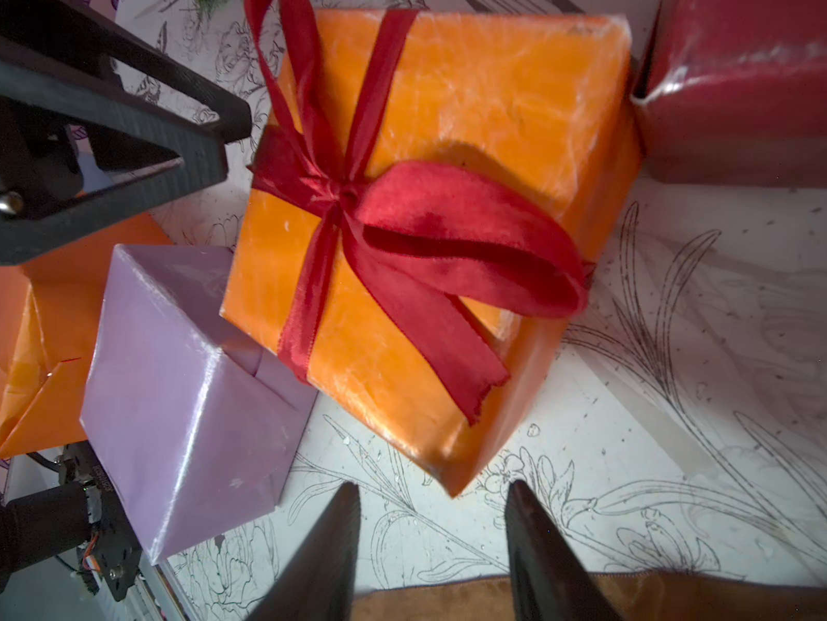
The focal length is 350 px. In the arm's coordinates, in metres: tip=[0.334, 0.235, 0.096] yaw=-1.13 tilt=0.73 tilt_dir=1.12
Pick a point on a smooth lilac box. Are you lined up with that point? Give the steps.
Smooth lilac box: pixel (196, 408)
Where the gripper would land if lowered vertically: (452, 486)
Error right in the image ≈ -0.142 m
Error up in the image ≈ 0.007 m
Image right, in the arm's axes = (cos(yaw), sin(yaw)) = (cos(-1.13), sin(-1.13)) = (0.427, -0.904)
Image up, in the arm's axes = (-sin(yaw), cos(yaw)) = (0.904, 0.427)
Move = error right · image right + error up · image up = -0.142 · (0.427, -0.904) + 0.007 · (0.904, 0.427) = (-0.054, 0.131) m
Goal = tip + move = (0.334, 0.235) + (-0.054, 0.131) = (0.280, 0.366) m
Length of the move = √((-0.054)² + 0.131²) = 0.142 m
Lined up (within 0.02 m)? 0.142 ≥ 0.02, so no
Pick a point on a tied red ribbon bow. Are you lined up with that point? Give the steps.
Tied red ribbon bow: pixel (444, 238)
Where the gripper would land if lowered vertically: (452, 486)
Error right in the image ≈ 0.007 m, ignoring height (the point only appears left of the landing spot because of the viewpoint)
Error up in the image ≈ 0.066 m
Image right, in the arm's axes = (cos(yaw), sin(yaw)) = (cos(-1.13), sin(-1.13)) = (0.427, -0.904)
Image up, in the arm's axes = (-sin(yaw), cos(yaw)) = (0.904, 0.427)
Move = error right · image right + error up · image up = 0.007 · (0.427, -0.904) + 0.066 · (0.904, 0.427) = (0.063, 0.022) m
Goal = tip + move = (0.334, 0.235) + (0.063, 0.022) = (0.397, 0.257) m
Length of the move = √(0.063² + 0.022²) = 0.067 m
Lined up (within 0.02 m)? 0.067 ≥ 0.02, so no
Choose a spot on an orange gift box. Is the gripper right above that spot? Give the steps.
Orange gift box: pixel (31, 307)
Where the gripper would land if lowered vertically: (452, 486)
Error right in the image ≈ -0.275 m
Error up in the image ≈ 0.056 m
Image right, in the arm's axes = (cos(yaw), sin(yaw)) = (cos(-1.13), sin(-1.13)) = (0.427, -0.904)
Image up, in the arm's axes = (-sin(yaw), cos(yaw)) = (0.904, 0.427)
Move = error right · image right + error up · image up = -0.275 · (0.427, -0.904) + 0.056 · (0.904, 0.427) = (-0.067, 0.273) m
Goal = tip + move = (0.334, 0.235) + (-0.067, 0.273) = (0.267, 0.508) m
Length of the move = √((-0.067)² + 0.273²) = 0.281 m
Lined up (within 0.02 m)? 0.281 ≥ 0.02, so no
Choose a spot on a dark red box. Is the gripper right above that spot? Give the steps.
Dark red box: pixel (785, 93)
Where the gripper would land if lowered vertically: (452, 486)
Error right in the image ≈ 0.079 m
Error up in the image ≈ 0.092 m
Image right, in the arm's axes = (cos(yaw), sin(yaw)) = (cos(-1.13), sin(-1.13)) = (0.427, -0.904)
Image up, in the arm's axes = (-sin(yaw), cos(yaw)) = (0.904, 0.427)
Move = error right · image right + error up · image up = 0.079 · (0.427, -0.904) + 0.092 · (0.904, 0.427) = (0.117, -0.032) m
Goal = tip + move = (0.334, 0.235) + (0.117, -0.032) = (0.451, 0.203) m
Length of the move = √(0.117² + (-0.032)²) = 0.121 m
Lined up (within 0.02 m)? 0.121 ≥ 0.02, so no
